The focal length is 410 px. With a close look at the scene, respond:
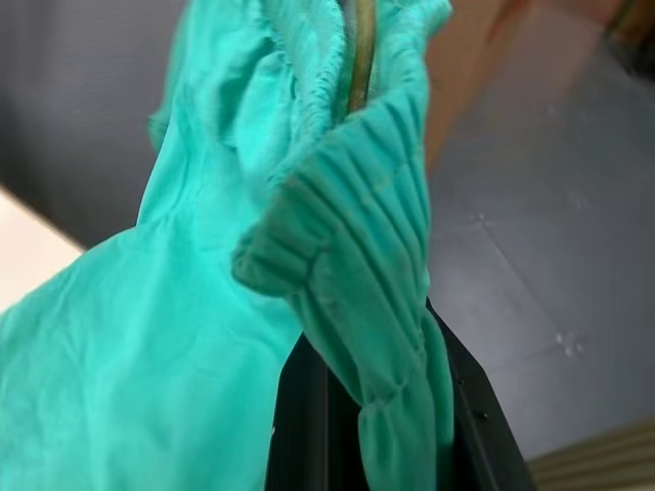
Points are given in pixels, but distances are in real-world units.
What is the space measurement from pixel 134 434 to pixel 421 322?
0.130m

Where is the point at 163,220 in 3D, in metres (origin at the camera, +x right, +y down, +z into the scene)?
(-0.079, -0.013, 0.200)

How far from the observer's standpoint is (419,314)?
6.8 centimetres

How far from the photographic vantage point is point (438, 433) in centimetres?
6.4

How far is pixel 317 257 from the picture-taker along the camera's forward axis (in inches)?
2.52

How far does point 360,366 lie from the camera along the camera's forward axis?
0.210 feet

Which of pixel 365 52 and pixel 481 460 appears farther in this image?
pixel 365 52

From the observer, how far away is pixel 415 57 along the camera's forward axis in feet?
0.241

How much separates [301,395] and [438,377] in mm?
23

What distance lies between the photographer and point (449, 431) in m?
0.064

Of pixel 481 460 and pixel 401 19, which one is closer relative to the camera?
pixel 481 460

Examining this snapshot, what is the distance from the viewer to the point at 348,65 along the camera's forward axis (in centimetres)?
8.2

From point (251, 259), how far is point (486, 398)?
45 mm

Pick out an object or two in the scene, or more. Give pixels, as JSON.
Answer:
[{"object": "olive wire hanger", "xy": [359, 50]}]

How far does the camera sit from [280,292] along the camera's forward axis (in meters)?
0.067

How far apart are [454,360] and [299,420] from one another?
0.094 feet

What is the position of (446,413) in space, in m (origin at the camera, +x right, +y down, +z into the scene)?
(0.020, 0.027, 0.065)
